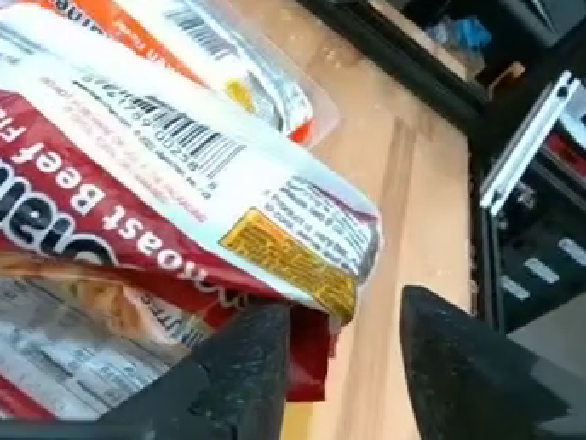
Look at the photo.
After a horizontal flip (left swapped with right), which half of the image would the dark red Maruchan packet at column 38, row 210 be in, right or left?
right
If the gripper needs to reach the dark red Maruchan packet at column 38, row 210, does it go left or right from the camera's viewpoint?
left
